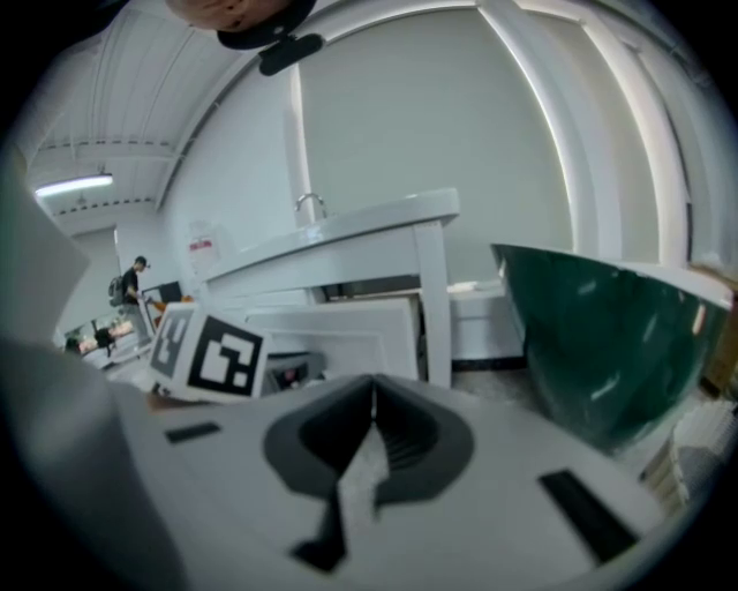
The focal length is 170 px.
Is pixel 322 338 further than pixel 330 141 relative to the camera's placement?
No

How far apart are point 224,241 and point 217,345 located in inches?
70.65

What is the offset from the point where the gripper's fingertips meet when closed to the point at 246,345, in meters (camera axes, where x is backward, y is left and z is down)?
(-0.014, 0.096, -0.009)

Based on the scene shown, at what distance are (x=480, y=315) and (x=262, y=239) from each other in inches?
55.80

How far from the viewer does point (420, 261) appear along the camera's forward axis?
31.8 centimetres

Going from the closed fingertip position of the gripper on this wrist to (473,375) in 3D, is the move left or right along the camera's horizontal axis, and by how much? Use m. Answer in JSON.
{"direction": "right", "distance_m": 0.537}

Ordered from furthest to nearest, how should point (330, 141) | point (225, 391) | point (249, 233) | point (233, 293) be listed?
point (249, 233), point (330, 141), point (233, 293), point (225, 391)

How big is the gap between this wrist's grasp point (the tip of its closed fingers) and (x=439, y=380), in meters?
0.361

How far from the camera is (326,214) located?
31.54 inches

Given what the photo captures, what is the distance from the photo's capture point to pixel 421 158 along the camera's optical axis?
2.519ft

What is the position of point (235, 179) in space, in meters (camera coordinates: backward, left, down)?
(-1.030, 1.099, -0.908)

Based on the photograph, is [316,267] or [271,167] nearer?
[316,267]

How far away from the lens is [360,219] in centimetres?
32.4

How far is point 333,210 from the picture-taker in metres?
1.019

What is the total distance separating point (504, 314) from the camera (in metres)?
0.702

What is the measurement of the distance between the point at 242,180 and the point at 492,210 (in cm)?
169.2

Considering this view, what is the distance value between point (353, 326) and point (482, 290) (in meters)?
0.827

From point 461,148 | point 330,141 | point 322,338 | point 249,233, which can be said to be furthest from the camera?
point 249,233

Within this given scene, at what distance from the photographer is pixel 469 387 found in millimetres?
726

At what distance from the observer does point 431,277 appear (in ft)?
1.047

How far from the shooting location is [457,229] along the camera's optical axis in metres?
0.825

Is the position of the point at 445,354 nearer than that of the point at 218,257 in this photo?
Yes

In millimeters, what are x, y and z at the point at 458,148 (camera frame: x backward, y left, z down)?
(-689, -445, -746)

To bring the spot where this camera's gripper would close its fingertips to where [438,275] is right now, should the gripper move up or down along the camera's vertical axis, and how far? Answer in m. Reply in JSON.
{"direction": "up", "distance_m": 0.085}

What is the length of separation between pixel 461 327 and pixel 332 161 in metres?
1.223

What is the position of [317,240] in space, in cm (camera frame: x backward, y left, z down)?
(-36.5, 12.1, -11.4)

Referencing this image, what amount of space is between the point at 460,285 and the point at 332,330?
0.873 metres
